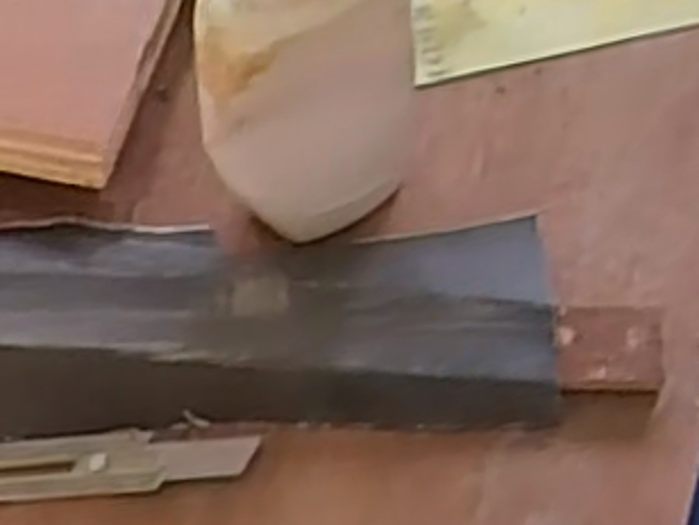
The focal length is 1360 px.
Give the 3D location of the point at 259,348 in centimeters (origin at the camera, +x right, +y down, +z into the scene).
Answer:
(-4.0, 3.8, 60.1)

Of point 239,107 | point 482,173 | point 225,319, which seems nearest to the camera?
point 239,107

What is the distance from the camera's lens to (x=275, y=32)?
49.8 centimetres

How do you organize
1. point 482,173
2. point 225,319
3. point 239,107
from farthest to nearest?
point 482,173 → point 225,319 → point 239,107

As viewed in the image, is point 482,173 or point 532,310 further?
point 482,173

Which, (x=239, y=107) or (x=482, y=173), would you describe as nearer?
(x=239, y=107)

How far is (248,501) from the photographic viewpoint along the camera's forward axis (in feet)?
1.979

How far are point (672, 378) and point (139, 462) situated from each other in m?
0.246

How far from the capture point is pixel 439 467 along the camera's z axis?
0.614 meters

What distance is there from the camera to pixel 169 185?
0.682 meters

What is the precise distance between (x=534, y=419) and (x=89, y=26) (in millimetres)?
276

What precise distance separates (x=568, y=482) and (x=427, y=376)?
8.1cm

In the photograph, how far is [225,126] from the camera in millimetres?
572

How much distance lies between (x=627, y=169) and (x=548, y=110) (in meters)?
0.051

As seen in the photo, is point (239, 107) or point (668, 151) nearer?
point (239, 107)

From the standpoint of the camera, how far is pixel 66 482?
60.8cm

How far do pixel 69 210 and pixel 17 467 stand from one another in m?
0.132

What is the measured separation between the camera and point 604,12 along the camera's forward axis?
2.371 feet

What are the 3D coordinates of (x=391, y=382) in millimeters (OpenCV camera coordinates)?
(19, 53, 604)

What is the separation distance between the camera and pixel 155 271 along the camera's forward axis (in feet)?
2.052

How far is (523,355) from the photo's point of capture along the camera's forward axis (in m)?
0.604

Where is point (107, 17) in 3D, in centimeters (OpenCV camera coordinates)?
(-11.4, -11.5, 64.8)

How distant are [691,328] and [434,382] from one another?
13.0cm
